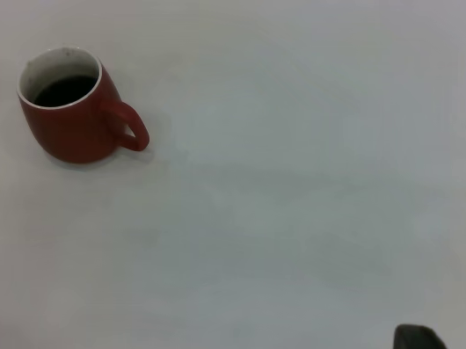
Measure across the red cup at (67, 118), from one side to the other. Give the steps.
Physical size ≈ 9.6 cm
Opposite edges: (37, 140), (113, 85)
Apparent size = √((113 - 37)² + (140 - 85)²) = 94 px
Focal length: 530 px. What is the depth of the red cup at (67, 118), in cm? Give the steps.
Depth = focal length · physical size / apparent size = 530 · 9.6 / 94 = 54.1 cm
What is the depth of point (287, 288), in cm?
50.8
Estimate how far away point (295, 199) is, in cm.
55.5
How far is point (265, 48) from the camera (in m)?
0.658
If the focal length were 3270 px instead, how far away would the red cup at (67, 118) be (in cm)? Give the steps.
Depth = focal length · physical size / apparent size = 3270 · 9.6 / 94 = 334.0 cm
